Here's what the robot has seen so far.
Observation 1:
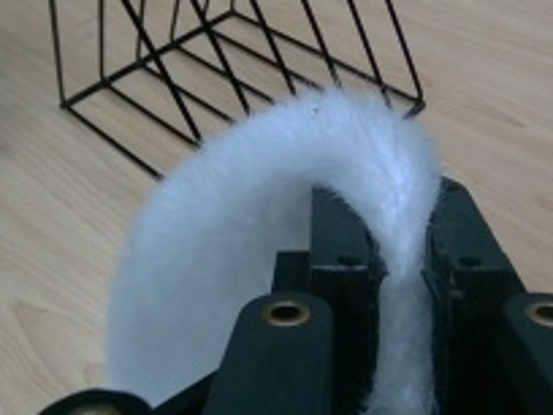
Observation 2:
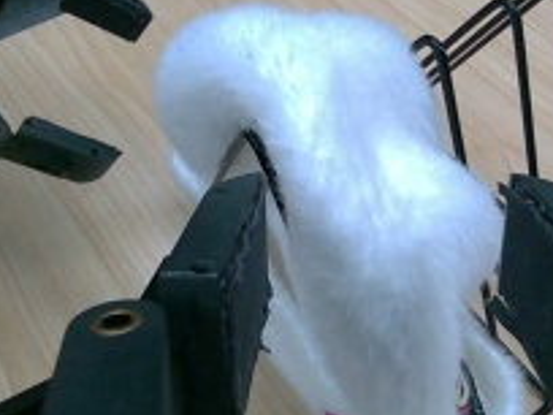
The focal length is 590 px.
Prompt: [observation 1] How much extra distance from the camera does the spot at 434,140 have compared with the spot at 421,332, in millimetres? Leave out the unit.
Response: 279

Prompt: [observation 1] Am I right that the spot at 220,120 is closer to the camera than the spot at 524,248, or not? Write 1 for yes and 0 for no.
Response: 0

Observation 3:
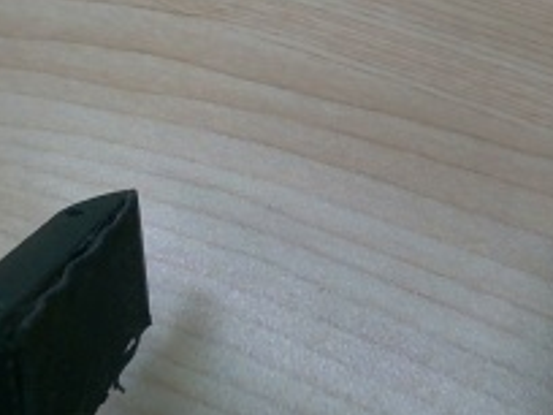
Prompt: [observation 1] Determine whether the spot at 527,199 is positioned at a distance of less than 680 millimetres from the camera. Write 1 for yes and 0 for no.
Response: 1

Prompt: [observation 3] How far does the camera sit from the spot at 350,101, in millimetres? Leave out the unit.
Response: 126

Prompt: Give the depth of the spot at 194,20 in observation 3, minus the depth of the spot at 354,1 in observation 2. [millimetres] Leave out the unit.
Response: -312

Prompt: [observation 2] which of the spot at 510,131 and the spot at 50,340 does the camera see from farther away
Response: spot at 510,131

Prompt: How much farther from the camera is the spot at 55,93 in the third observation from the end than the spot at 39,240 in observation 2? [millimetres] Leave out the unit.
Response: 76

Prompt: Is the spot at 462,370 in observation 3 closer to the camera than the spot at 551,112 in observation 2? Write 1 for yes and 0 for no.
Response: 1

